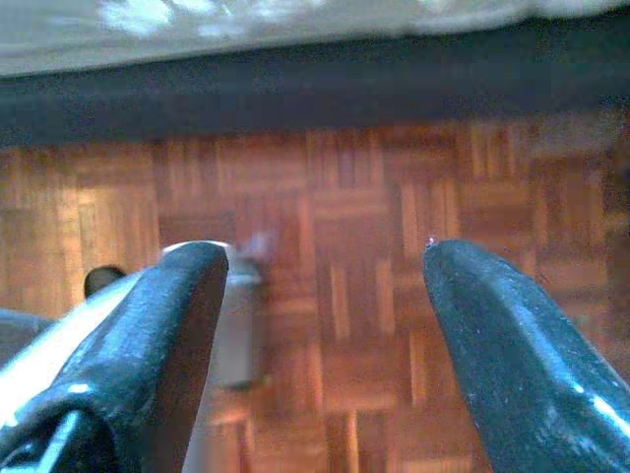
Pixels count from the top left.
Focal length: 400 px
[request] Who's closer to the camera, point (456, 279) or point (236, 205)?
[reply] point (456, 279)
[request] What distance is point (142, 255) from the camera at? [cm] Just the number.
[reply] 70.1
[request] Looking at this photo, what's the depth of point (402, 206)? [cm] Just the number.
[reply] 70.4
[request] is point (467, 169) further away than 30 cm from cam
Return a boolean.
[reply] True
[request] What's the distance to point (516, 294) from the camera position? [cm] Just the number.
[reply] 6.8
